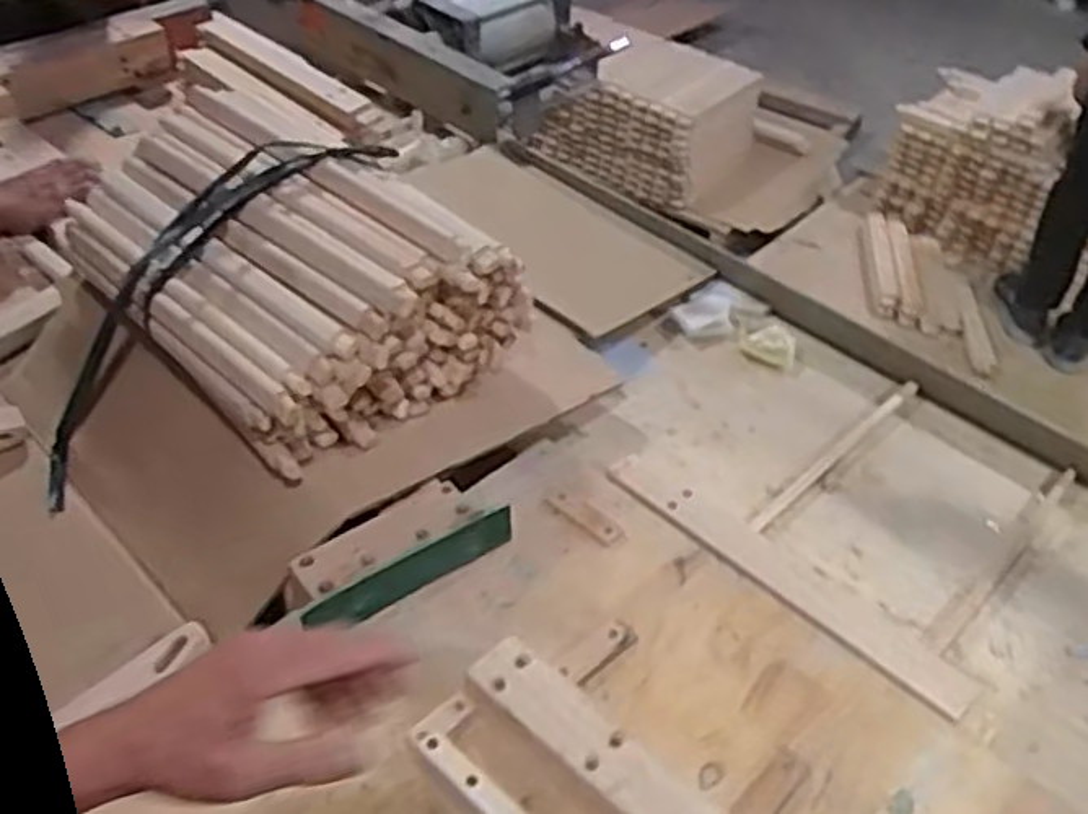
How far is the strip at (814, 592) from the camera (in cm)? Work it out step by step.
Endpoints: (620, 460), (970, 703)
True size ≈ 41.7 cm
Size in the image = √((970 - 620)² + (703 - 460)²) = 426 px
Focal length ≈ 1000 px
Distance from the camera = focal length · true size / size in the image = 1000 · 41.7 / 426 = 97.9 cm
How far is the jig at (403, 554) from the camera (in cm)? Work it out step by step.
Endpoints: (296, 623), (507, 505)
True size ≈ 21.9 cm
Size in the image = √((507 - 296)² + (623 - 505)²) = 242 px
Distance from the camera = focal length · true size / size in the image = 1000 · 21.9 / 242 = 90.5 cm
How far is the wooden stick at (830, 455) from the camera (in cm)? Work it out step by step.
Endpoints: (752, 529), (915, 383)
True size ≈ 24.7 cm
Size in the image = √((915 - 752)² + (529 - 383)²) = 219 px
Distance from the camera = focal length · true size / size in the image = 1000 · 24.7 / 219 = 112.8 cm
